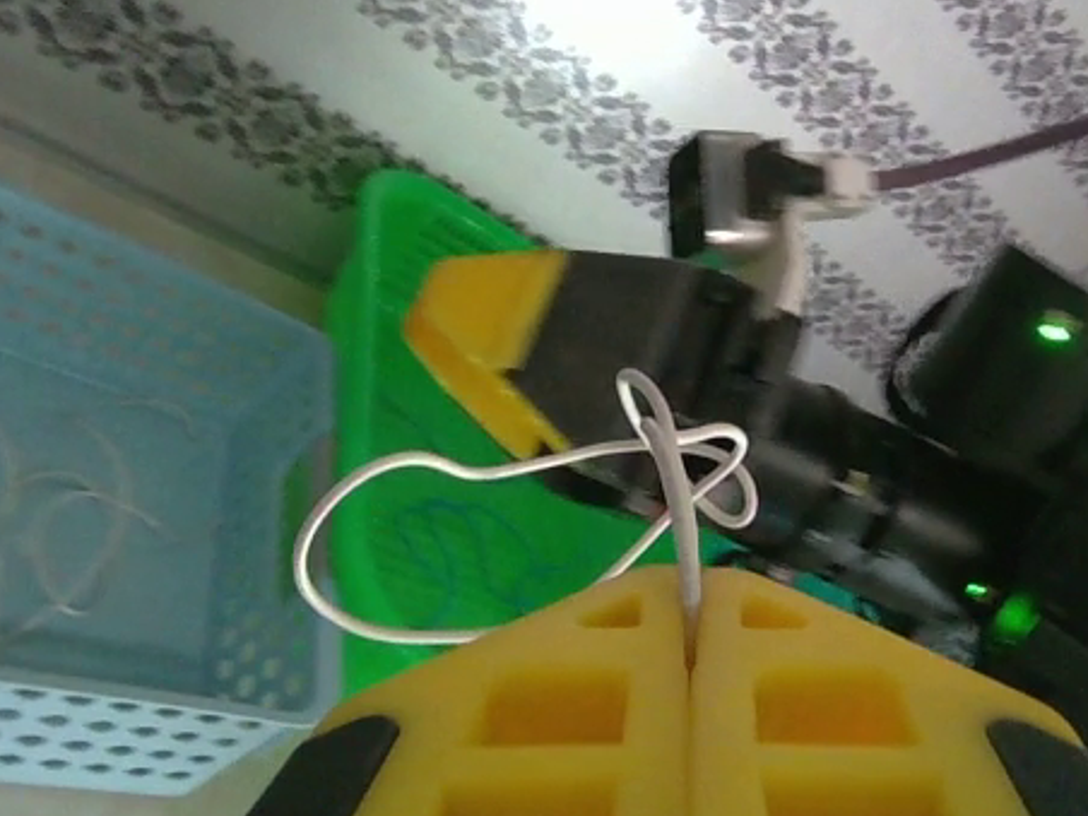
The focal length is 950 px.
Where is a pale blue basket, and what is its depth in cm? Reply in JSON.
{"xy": [68, 335], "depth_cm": 44.4}
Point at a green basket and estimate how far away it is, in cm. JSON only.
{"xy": [427, 547], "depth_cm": 56.2}
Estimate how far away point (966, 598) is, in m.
0.29
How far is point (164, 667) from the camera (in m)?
0.40
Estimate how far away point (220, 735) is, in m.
0.34
